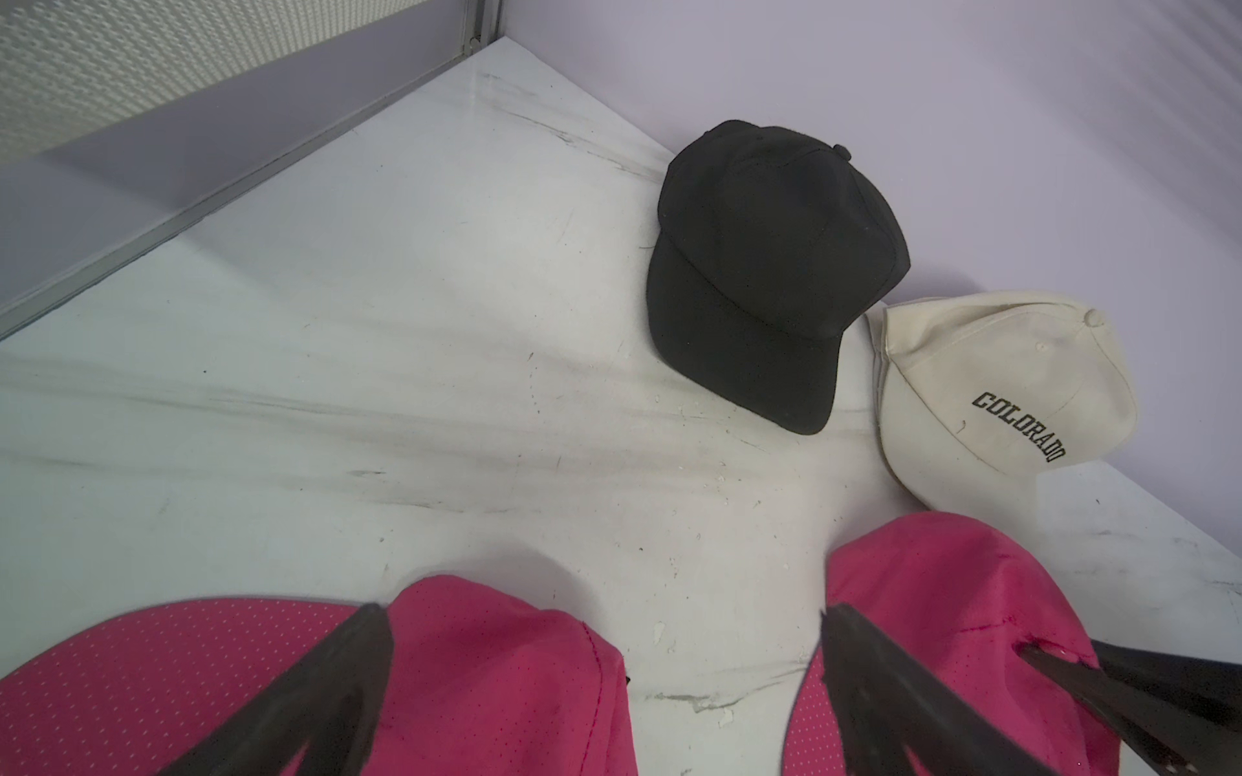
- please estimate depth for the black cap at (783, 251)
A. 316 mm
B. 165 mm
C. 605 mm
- A
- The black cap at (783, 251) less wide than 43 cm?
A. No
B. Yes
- B
